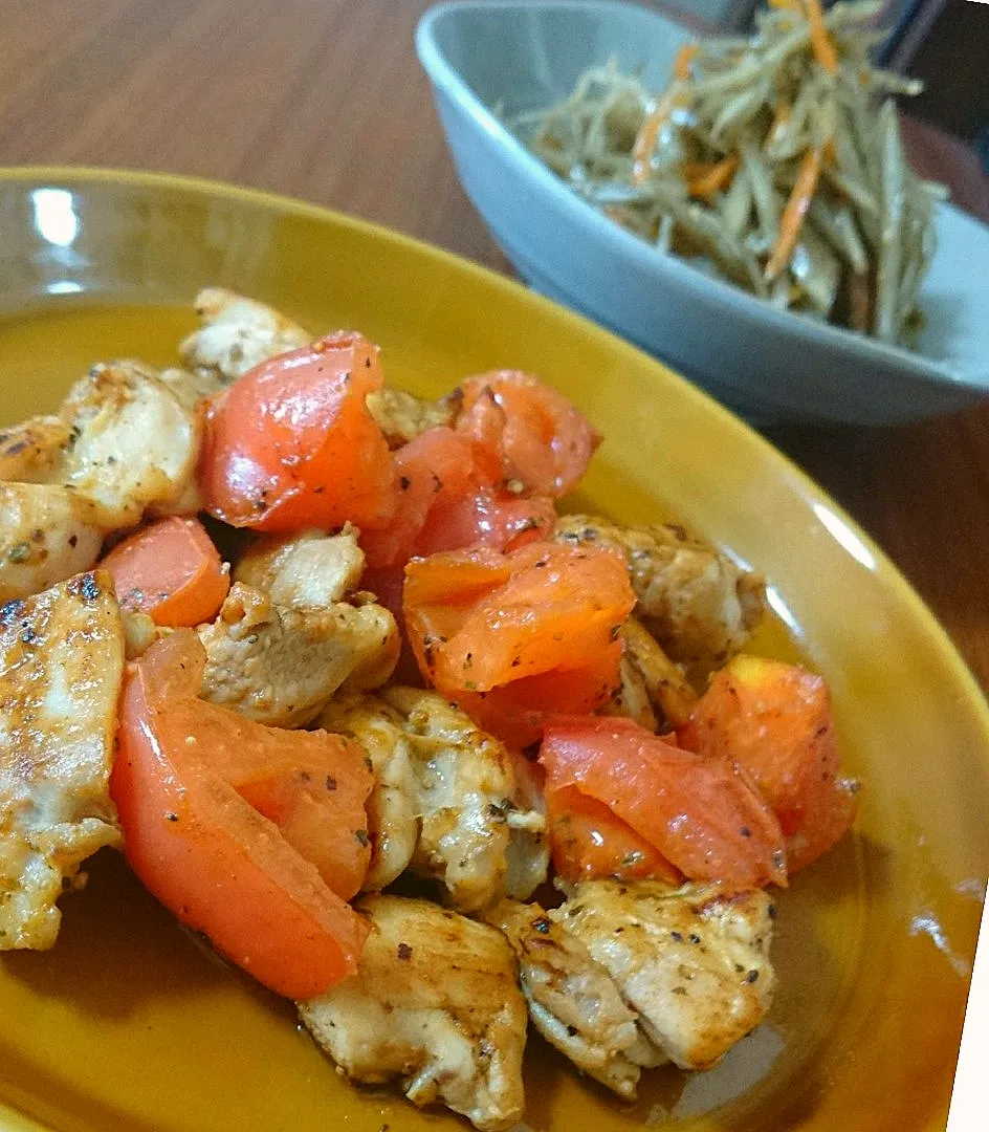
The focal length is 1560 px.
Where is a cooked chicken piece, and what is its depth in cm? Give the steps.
Location: (465, 803)
Opposite edges: (424, 692), (499, 895)
Size in pixels = sqrt((499 - 424)**2 + (895 - 692)**2) = 216 px
Real size ~ 3.5 cm
Distance = focal length * real size / size in pixels = 1560 * 3.5 / 216 = 25.3 cm
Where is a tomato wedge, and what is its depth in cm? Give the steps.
Location: (228, 830)
Opposite edges: (140, 660), (334, 982)
Size in pixels = sqrt((334 - 140)**2 + (982 - 660)**2) = 376 px
Real size ~ 5.4 cm
Distance = focal length * real size / size in pixels = 1560 * 5.4 / 376 = 22.4 cm
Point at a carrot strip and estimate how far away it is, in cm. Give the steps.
Location: (794, 212)
Opposite edges: (770, 282), (818, 146)
Size in pixels = sqrt((818 - 770)**2 + (282 - 146)**2) = 144 px
Real size ~ 3.9 cm
Distance = focal length * real size / size in pixels = 1560 * 3.9 / 144 = 42.2 cm
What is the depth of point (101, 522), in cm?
26.5
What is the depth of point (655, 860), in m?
0.261
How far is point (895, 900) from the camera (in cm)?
27.6
